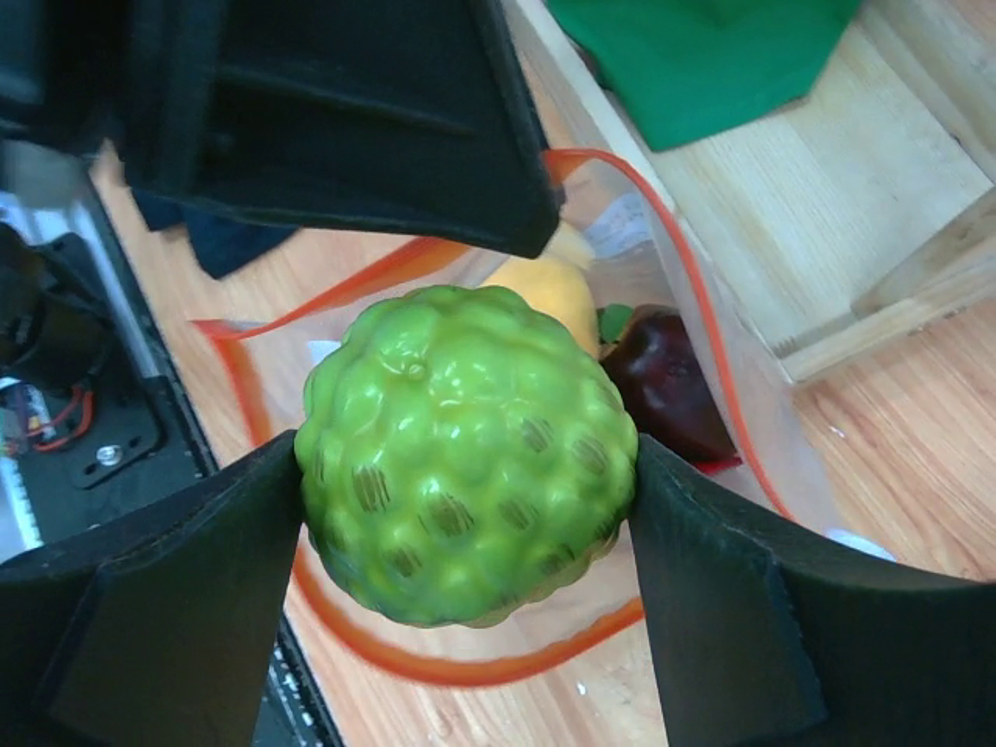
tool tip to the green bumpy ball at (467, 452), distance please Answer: around 1.6 inches
